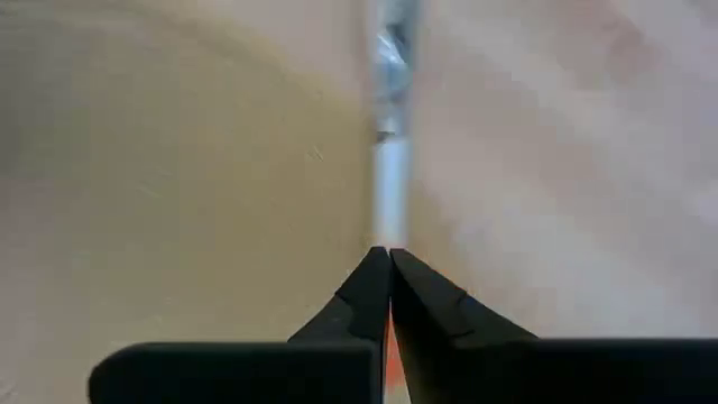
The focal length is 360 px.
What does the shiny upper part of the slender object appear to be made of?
Metal or glossy plastic

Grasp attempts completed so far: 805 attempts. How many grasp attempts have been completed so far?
805 attempts

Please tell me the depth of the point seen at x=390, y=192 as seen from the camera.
Roughly 146 mm

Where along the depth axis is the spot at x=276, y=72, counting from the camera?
Roughly 141 mm

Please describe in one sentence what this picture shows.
A blurry close-up shows dark gripper fingers at the bottom edge, meeting at a slender, pale, partly shiny object that extends upward over a tan and pinkish surface.

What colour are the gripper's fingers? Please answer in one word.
Black

